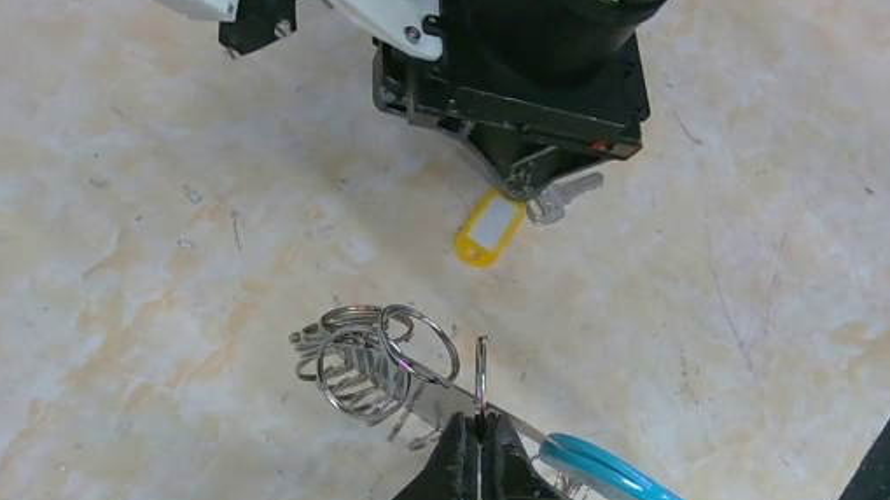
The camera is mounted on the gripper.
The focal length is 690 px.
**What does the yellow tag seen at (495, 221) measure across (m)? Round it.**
0.02 m

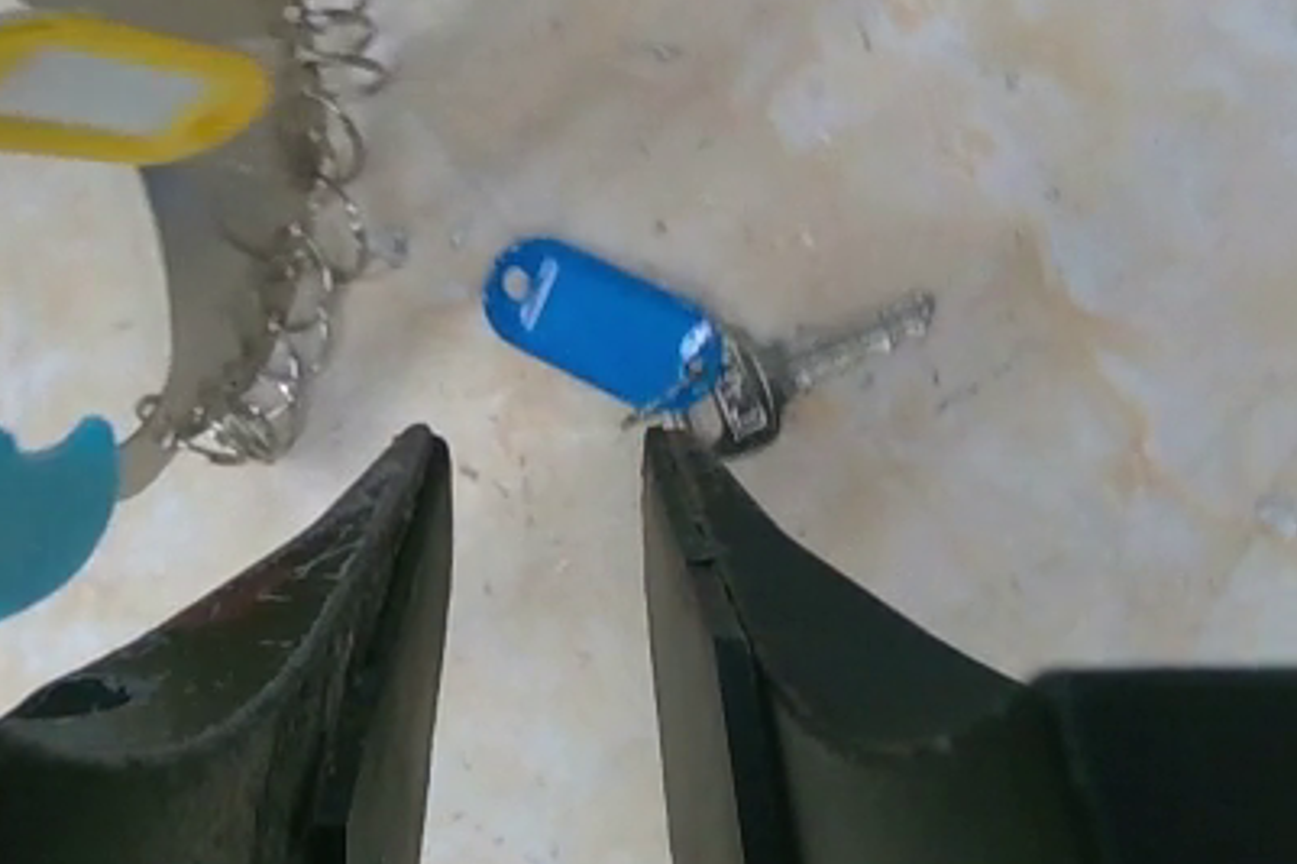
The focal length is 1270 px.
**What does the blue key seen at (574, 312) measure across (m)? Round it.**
0.02 m

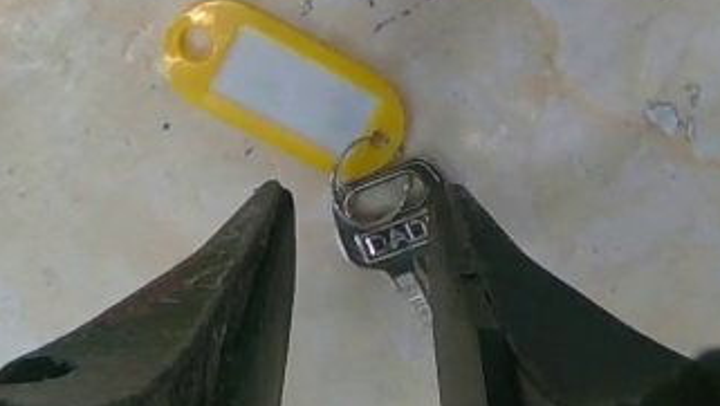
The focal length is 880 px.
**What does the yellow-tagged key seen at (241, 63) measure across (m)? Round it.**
0.02 m

